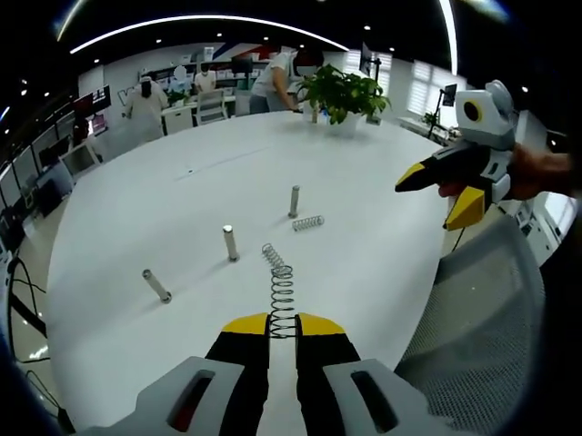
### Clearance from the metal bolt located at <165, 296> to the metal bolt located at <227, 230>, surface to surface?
Approximately 9.6 cm

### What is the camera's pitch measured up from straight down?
Approximately 50°

